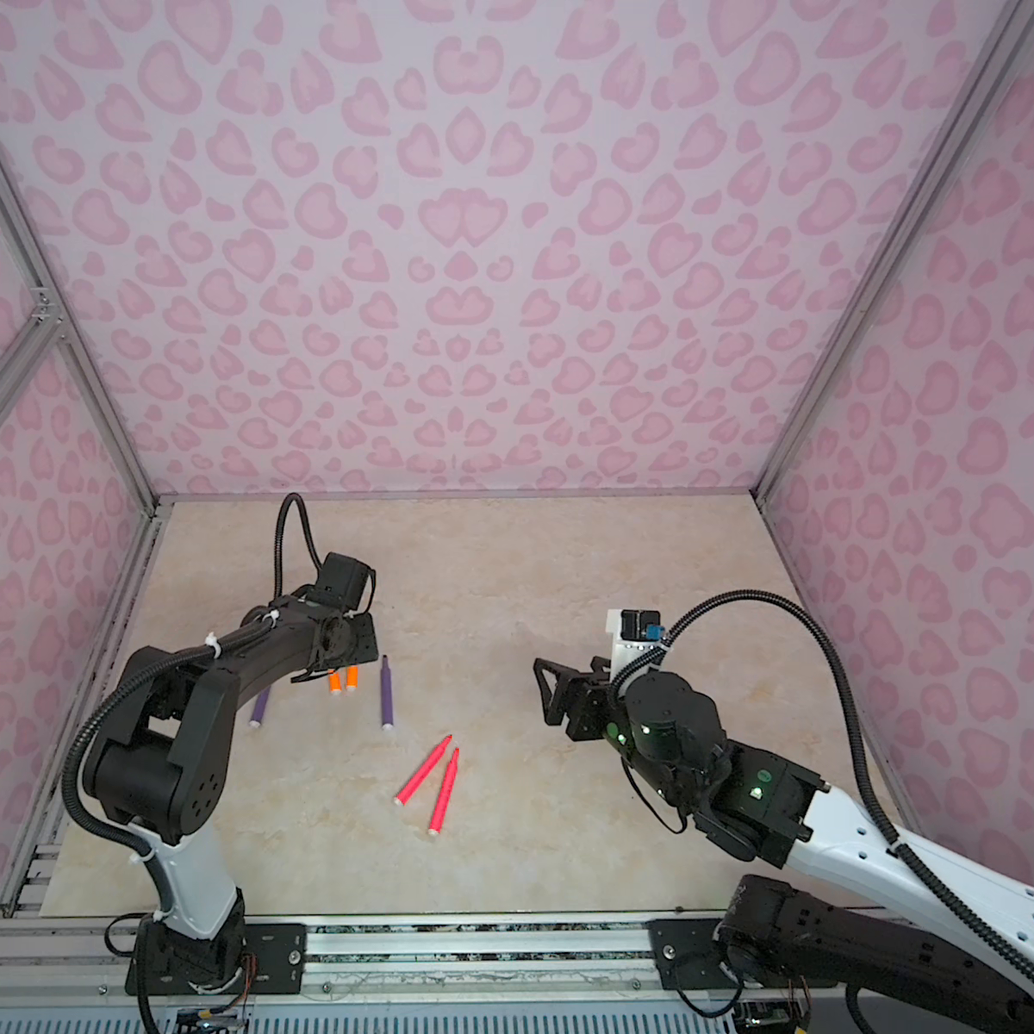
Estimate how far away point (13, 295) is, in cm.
88.7
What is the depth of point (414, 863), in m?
0.82
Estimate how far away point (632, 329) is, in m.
1.01
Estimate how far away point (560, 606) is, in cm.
107.2
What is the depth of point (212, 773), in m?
0.51
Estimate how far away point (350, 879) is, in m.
0.81
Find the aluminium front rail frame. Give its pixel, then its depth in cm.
(495, 975), 73.9 cm
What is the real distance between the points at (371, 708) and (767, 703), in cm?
59.1
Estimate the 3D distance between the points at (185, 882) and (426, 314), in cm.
81.3
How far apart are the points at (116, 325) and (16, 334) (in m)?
0.15
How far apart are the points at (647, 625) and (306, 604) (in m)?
0.36
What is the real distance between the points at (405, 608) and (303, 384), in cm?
41.2
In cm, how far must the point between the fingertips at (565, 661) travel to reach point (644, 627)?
13.9
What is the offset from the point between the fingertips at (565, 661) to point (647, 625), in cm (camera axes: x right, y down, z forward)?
5.6, -5.6, -11.6
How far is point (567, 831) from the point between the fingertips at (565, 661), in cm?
25.4
